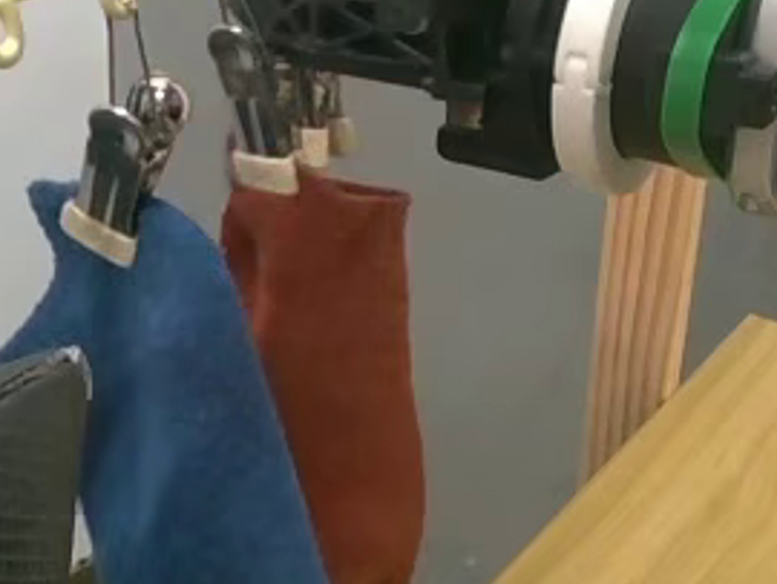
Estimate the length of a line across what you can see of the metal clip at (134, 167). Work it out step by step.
Real size ≈ 1.8 cm
Edges: (88, 149), (161, 178)
Apparent size = √((161 − 88)² + (178 − 149)²) = 79 px
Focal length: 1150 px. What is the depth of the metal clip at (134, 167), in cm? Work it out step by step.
Depth = focal length × real size / apparent size = 1150 × 1.8 / 79 = 26.2 cm
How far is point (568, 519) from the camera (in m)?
0.514
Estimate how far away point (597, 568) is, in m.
0.484
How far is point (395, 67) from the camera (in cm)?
26.4
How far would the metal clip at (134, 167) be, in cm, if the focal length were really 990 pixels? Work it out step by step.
Depth = focal length × real size / apparent size = 990 × 1.8 / 79 = 22.6 cm
